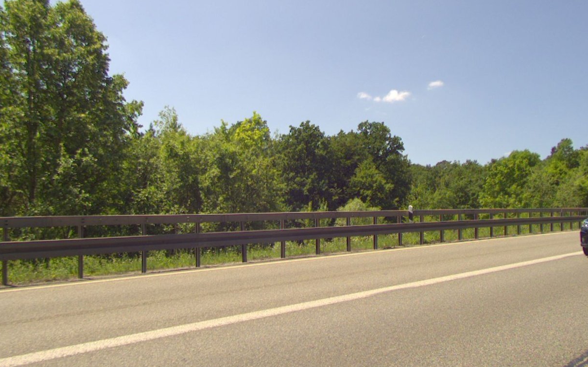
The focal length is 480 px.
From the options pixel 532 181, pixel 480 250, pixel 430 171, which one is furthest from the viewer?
pixel 430 171

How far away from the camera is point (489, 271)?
10111 mm

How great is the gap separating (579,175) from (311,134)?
115 feet

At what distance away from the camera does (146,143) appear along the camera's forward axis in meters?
22.7

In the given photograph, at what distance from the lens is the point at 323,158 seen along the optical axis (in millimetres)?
71762

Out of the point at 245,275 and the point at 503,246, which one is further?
the point at 503,246

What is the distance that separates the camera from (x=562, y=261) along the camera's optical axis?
1203 centimetres

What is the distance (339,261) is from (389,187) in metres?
69.0

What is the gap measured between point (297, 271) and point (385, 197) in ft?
234

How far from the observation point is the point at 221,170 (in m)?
19.9

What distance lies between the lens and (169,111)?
29.3m

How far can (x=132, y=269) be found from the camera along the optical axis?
1059cm

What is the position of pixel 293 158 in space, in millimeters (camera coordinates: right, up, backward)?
(-139, 3626, -72984)

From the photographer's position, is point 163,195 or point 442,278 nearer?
point 442,278

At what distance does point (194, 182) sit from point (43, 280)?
12.0 metres

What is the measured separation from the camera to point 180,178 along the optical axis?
1948cm

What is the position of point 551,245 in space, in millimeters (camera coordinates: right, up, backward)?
(8388, -1973, -16125)

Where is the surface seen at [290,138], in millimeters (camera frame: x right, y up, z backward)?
(-599, 6581, -74047)

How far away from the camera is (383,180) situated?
7675 cm

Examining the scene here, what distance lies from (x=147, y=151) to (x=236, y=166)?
17.1 feet

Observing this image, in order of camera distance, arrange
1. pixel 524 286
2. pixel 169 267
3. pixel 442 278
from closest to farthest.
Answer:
pixel 524 286 < pixel 442 278 < pixel 169 267

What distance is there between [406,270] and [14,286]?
7.55 metres
